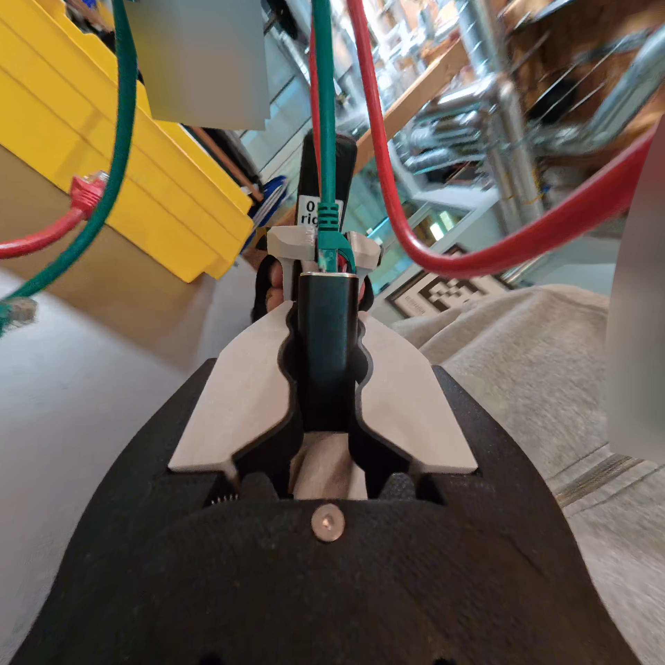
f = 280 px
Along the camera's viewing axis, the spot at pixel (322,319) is 0.10 meters out.
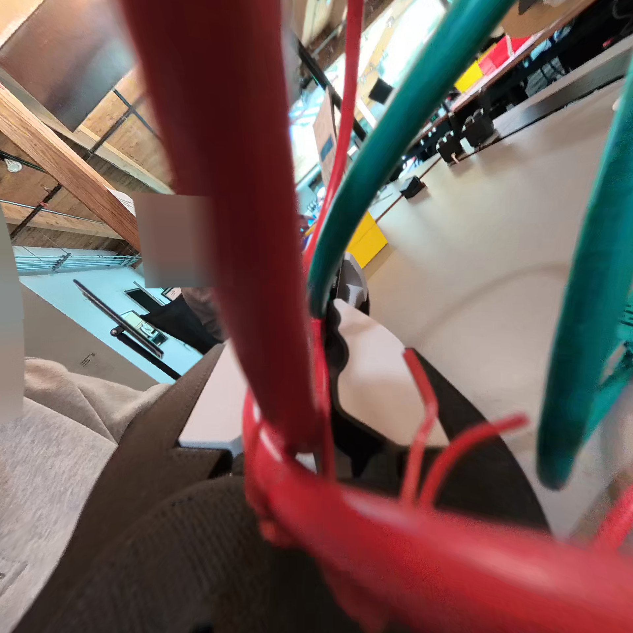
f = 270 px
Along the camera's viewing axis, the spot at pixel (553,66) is 1.58 meters out.
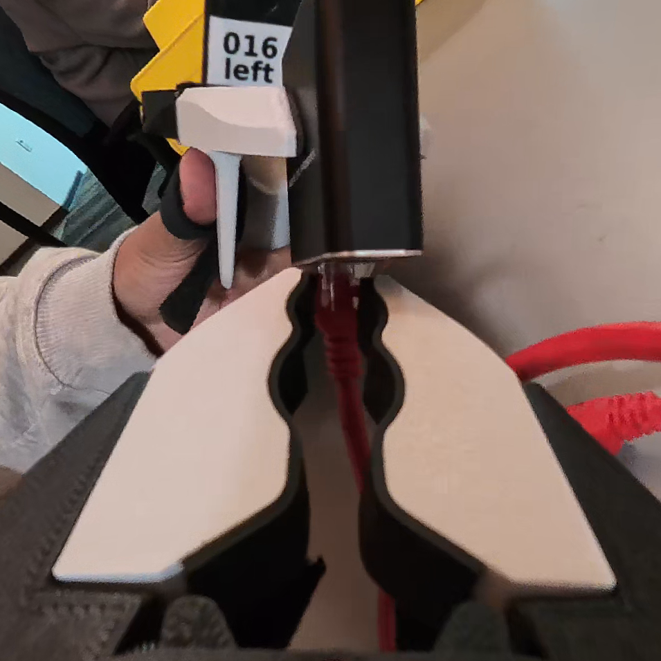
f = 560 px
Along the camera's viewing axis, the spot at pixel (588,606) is 0.06 meters out.
